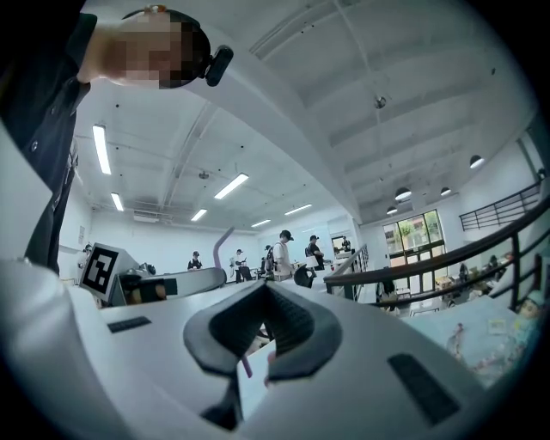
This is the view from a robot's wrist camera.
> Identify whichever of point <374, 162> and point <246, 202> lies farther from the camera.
Point <246, 202>
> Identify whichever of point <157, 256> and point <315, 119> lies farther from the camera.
Point <157, 256>
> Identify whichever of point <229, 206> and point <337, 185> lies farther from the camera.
Point <229, 206>
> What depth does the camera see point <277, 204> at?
About 6.21 metres
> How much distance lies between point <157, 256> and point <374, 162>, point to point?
About 8.65 metres
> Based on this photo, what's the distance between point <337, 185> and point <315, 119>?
About 1.51 metres
